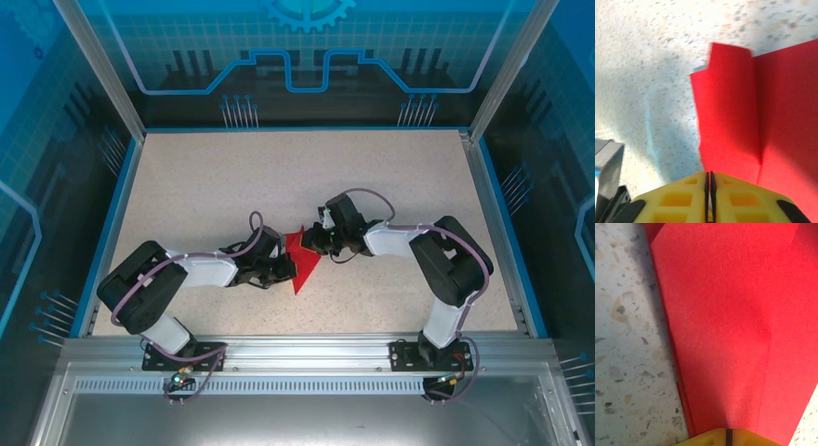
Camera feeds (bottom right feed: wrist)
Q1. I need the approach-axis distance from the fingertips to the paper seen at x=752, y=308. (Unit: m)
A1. 0.016

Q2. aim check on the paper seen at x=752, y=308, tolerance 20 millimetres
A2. No.

